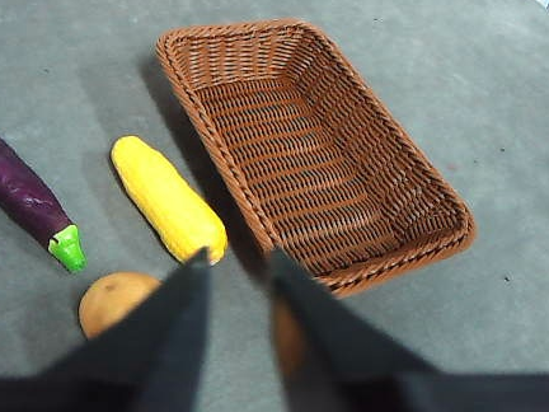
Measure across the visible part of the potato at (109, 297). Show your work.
True span: about 4.8 cm
Endpoints: (80, 322), (140, 273)
Span in pixels = sqrt((140 - 80)^2 + (322 - 273)^2) = 77 px
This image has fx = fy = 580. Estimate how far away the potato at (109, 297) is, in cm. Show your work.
Distance from the camera = focal length * true span / span in pixels = 580 * 4.8 / 77 = 36.2 cm
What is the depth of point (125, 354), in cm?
8.4
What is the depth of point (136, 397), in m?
0.072
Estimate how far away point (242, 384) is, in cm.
40.3
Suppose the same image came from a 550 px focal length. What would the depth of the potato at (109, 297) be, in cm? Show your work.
Distance from the camera = focal length * true span / span in pixels = 550 * 4.8 / 77 = 34.3 cm
